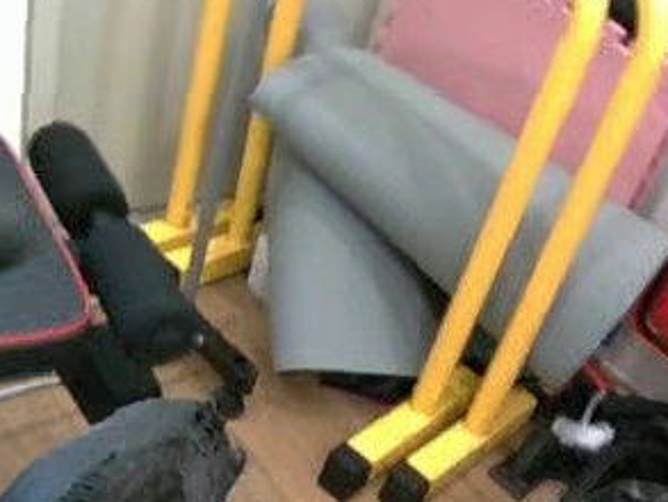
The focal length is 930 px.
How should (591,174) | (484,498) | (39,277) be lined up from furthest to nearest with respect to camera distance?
(484,498) > (591,174) > (39,277)

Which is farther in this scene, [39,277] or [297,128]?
[297,128]

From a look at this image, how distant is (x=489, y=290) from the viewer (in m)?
1.21

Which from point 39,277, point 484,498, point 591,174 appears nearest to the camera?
point 39,277

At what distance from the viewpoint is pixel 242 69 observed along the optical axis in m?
1.14

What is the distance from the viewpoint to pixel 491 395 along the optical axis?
1.24 meters

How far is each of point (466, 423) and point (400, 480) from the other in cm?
14.8

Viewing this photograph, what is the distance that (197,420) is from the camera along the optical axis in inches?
3.81

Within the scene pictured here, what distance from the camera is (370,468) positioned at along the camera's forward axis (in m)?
1.19

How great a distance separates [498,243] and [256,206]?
0.49 metres

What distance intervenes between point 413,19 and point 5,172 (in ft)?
2.96

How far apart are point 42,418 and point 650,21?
85.5 cm

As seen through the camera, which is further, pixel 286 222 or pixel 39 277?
pixel 286 222

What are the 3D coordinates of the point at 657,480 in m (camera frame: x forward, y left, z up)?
(0.963, -0.351, -0.248)

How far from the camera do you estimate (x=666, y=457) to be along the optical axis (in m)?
0.97

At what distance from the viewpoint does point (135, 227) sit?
75.4cm

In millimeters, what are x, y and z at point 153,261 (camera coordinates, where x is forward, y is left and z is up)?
(717, 134, -9)

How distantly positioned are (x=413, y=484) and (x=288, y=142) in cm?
48.8

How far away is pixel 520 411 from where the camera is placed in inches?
52.24

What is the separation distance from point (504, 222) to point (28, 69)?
0.63 m

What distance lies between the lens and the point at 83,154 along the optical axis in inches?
32.08

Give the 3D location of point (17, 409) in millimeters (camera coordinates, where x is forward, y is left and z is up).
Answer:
(1189, 395, -200)
